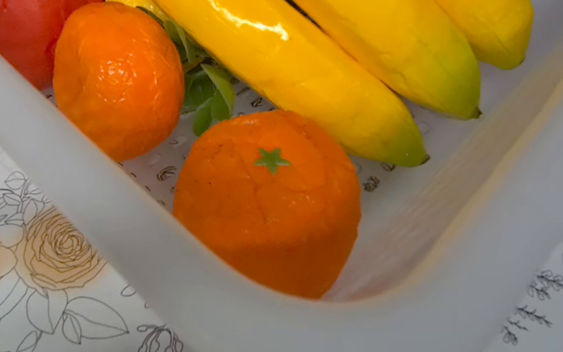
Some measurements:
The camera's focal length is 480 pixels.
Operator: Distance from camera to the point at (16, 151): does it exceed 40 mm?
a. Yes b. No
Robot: a. Yes
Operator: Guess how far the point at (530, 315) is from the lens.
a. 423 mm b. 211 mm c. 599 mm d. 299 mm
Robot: b. 211 mm
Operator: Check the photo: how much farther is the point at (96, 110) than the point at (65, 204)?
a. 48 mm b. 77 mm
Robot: b. 77 mm
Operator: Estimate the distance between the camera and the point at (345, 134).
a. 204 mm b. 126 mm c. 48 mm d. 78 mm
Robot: a. 204 mm
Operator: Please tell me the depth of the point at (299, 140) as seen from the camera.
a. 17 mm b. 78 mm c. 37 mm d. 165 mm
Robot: d. 165 mm
